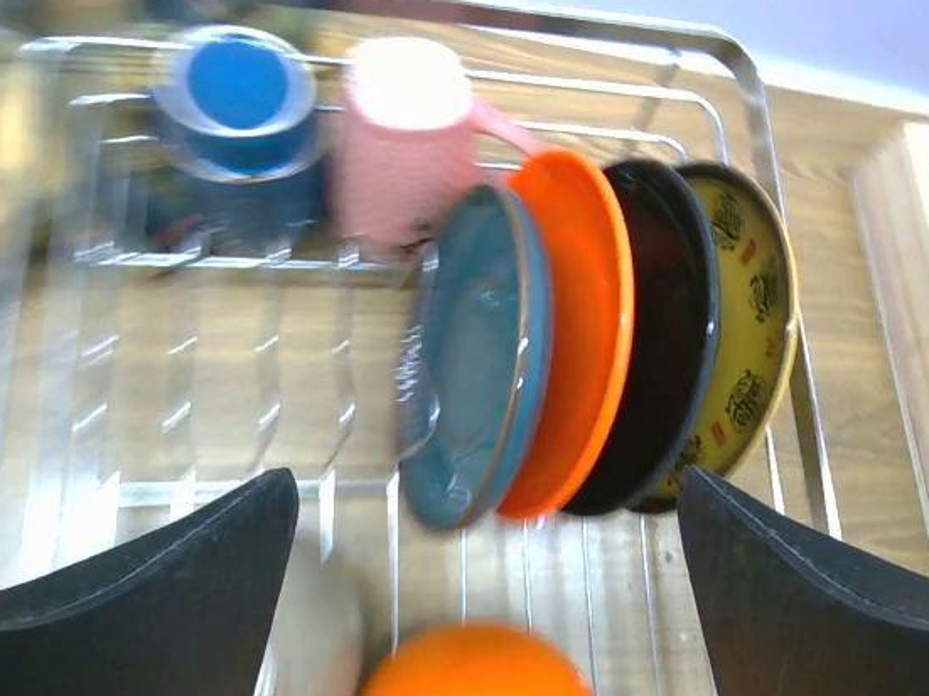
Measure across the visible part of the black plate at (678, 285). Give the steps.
True size ≈ 12.4 cm
Opposite edges: (631, 508), (671, 170)
Size in pixels = √((671 - 631)² + (508 - 170)²) = 340 px
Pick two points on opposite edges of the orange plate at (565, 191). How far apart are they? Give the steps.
True size ≈ 13.0 cm
Opposite edges: (564, 504), (573, 152)
Size in pixels = √((573 - 564)² + (504 - 152)²) = 352 px
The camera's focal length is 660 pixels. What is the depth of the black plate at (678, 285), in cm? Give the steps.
Depth = focal length × true size / size in pixels = 660 × 12.4 / 340 = 24.1 cm
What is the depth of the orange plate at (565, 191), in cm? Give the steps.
Depth = focal length × true size / size in pixels = 660 × 13.0 / 352 = 24.4 cm
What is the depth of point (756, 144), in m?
0.294
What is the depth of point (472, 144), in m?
0.262
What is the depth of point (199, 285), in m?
0.334
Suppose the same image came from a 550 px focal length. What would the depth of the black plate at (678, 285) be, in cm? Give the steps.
Depth = focal length × true size / size in pixels = 550 × 12.4 / 340 = 20.1 cm
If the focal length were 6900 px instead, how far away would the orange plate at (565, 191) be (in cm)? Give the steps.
Depth = focal length × true size / size in pixels = 6900 × 13.0 / 352 = 254.8 cm
